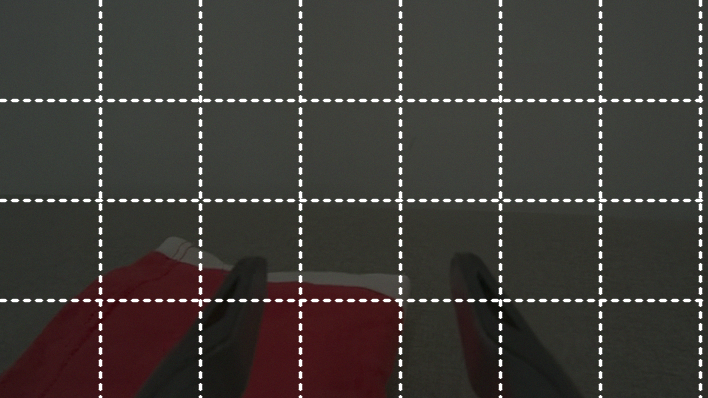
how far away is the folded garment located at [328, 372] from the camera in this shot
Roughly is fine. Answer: 18 cm
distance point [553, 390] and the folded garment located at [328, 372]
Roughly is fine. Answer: 12 cm
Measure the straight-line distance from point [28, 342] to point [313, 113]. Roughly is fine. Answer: 36 cm
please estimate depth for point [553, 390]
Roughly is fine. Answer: 7 cm
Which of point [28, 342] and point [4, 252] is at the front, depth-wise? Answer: point [28, 342]
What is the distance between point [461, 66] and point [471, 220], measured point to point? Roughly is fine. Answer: 19 cm
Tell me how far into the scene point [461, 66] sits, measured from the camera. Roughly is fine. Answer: 48 cm
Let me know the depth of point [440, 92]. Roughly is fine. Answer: 50 cm
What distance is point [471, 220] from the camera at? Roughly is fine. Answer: 37 cm
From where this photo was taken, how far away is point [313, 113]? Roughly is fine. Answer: 55 cm
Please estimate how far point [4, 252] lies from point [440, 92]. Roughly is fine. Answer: 44 cm
